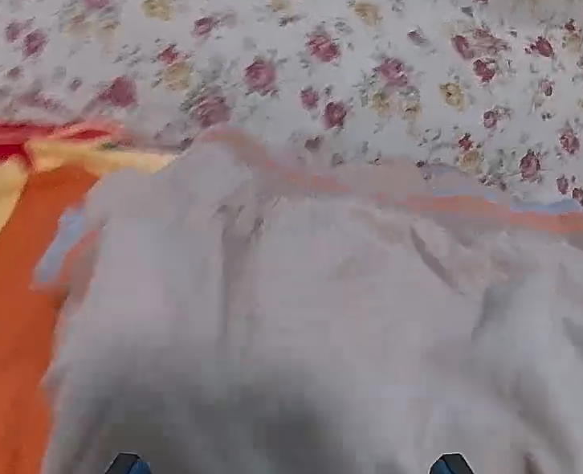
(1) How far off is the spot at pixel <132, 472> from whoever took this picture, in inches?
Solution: 3.7 in.
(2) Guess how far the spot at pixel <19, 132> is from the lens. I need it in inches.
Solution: 13.9 in.
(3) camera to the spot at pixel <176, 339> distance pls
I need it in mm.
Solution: 152 mm.
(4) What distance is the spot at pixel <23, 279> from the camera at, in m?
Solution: 0.218 m.
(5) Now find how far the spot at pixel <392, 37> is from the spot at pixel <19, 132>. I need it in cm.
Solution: 31.8 cm.
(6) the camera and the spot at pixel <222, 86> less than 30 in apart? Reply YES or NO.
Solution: YES.
